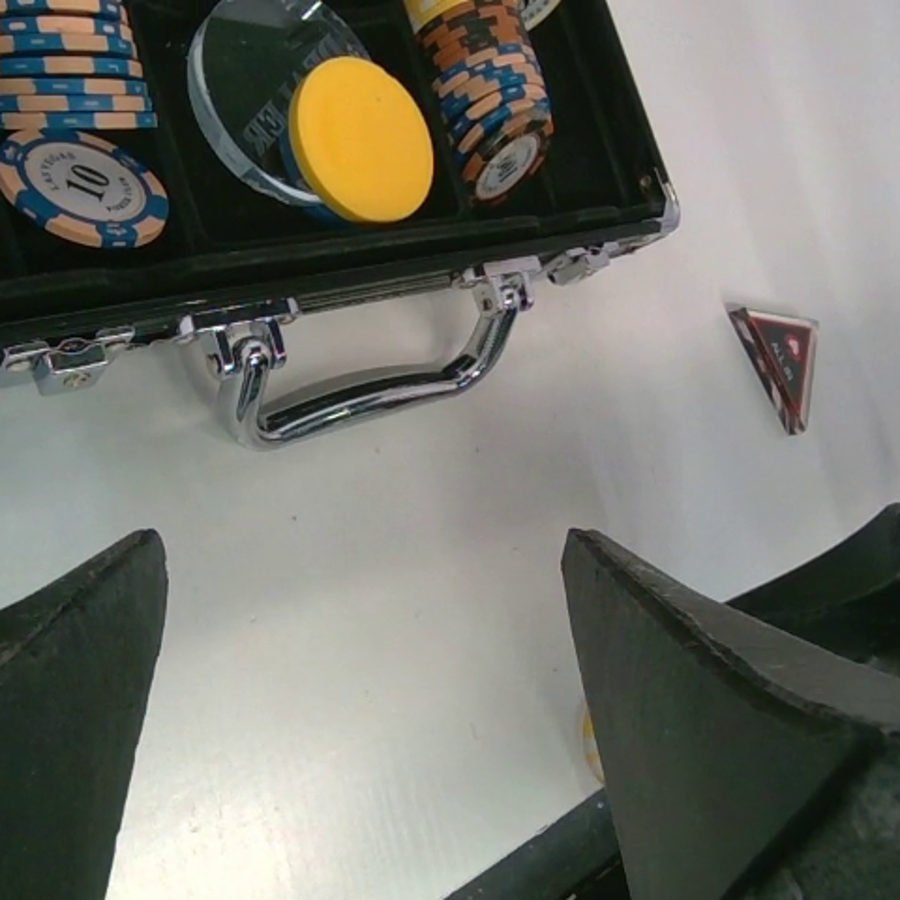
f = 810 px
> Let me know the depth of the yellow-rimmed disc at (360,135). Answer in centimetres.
23.7
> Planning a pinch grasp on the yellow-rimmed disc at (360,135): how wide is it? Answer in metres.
0.048
